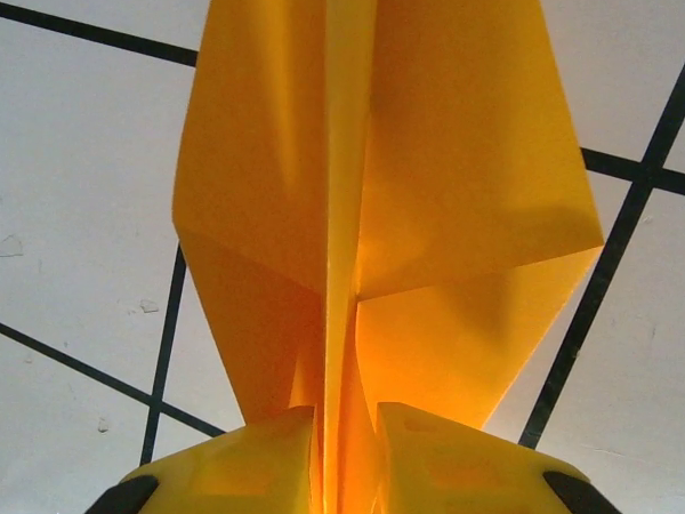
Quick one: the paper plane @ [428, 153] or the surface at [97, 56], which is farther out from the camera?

That would be the surface at [97, 56].

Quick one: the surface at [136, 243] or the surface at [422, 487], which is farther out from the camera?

That would be the surface at [136, 243].

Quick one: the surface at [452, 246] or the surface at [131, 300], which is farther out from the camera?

That would be the surface at [131, 300].

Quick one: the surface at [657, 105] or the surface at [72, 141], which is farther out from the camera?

That would be the surface at [72, 141].

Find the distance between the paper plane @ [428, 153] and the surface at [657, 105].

About 44 mm.

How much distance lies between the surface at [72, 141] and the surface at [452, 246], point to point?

They're about 112 mm apart.

